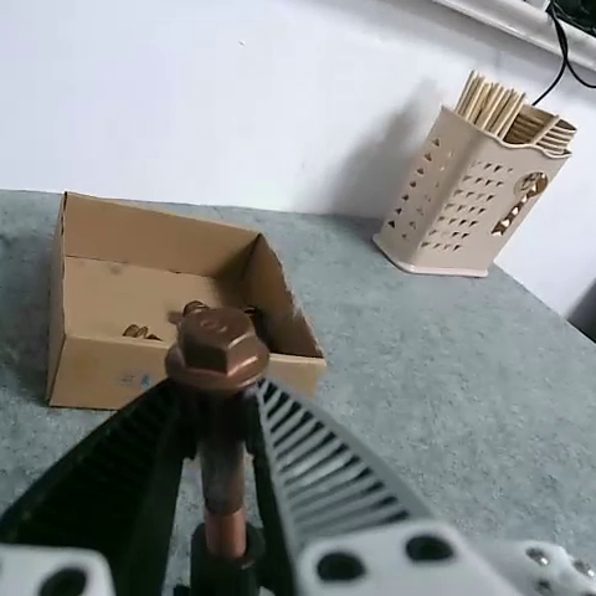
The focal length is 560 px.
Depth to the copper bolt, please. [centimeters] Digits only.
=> 10.4
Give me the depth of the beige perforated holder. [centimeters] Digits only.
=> 56.6
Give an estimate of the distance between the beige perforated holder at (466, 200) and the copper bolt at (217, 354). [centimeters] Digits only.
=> 53.0
